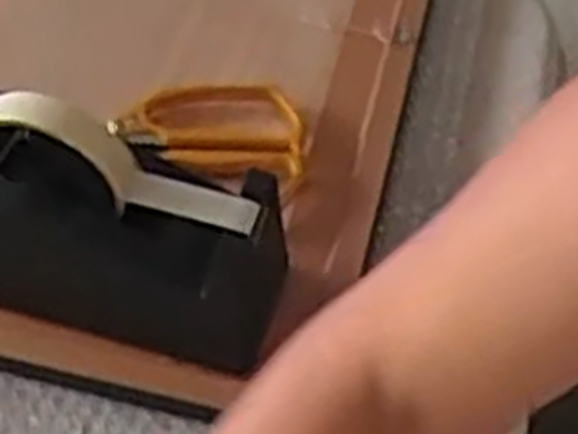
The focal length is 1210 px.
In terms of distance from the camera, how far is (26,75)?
0.73 m

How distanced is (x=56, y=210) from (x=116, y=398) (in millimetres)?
112

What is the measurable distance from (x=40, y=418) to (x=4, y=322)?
0.184ft

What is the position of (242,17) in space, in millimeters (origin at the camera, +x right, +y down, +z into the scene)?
(-30, -128, 779)

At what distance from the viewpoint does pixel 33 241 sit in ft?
1.94

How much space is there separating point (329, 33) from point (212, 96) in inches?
3.56

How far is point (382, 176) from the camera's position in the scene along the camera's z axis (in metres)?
0.74

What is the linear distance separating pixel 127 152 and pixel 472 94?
0.30 meters

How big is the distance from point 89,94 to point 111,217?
0.511 feet

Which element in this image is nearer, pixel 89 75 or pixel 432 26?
pixel 89 75

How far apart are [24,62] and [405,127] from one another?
0.787 feet

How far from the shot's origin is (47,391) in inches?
24.71

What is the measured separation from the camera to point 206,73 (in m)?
0.74

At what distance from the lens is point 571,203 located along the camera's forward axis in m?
0.30

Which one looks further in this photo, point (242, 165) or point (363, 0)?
point (363, 0)

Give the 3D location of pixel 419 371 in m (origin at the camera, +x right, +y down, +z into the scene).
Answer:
(0.037, 0.043, 0.341)

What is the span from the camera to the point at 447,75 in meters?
0.80

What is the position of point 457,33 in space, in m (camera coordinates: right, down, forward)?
(0.111, -0.121, 0.810)

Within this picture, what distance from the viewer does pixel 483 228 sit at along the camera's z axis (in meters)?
0.32

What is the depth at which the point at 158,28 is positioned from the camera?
76.7cm
